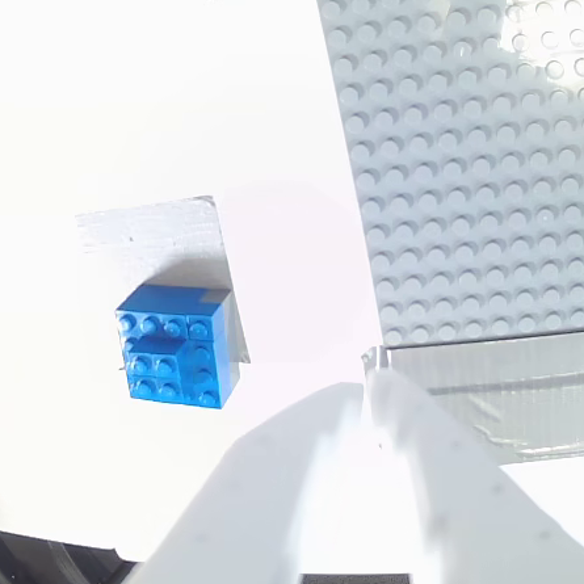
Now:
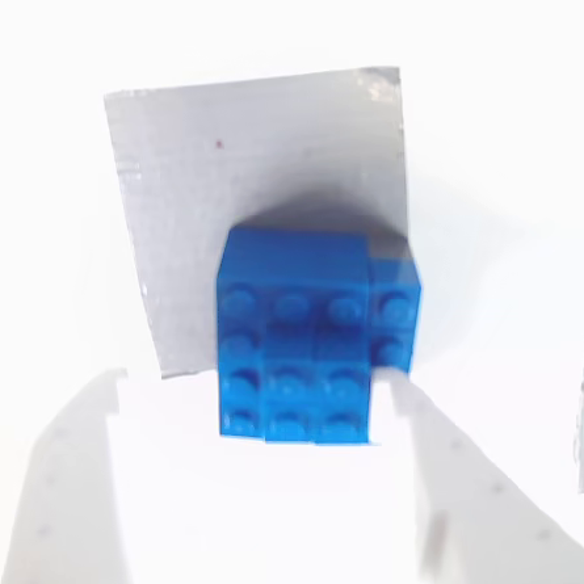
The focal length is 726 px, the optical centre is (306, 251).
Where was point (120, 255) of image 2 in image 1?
[90, 297]
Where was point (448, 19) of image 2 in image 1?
[236, 167]
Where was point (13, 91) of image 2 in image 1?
[31, 207]
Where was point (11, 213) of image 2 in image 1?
[35, 272]
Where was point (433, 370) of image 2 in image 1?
[263, 372]
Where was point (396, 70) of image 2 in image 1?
[211, 197]
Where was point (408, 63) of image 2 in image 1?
[218, 194]
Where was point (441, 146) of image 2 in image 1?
[242, 239]
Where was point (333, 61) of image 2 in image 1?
[180, 194]
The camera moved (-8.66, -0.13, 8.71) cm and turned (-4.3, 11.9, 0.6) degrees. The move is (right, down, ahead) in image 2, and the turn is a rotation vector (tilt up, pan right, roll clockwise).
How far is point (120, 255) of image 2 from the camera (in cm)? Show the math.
Same point in image 1: (90, 297)
Lens distortion: too large to triangulate
Depth by eye ≈ 13.0 cm
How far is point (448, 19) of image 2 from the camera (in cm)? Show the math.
Same point in image 1: (236, 167)
Lens distortion: too large to triangulate
Depth by eye ≈ 11.1 cm
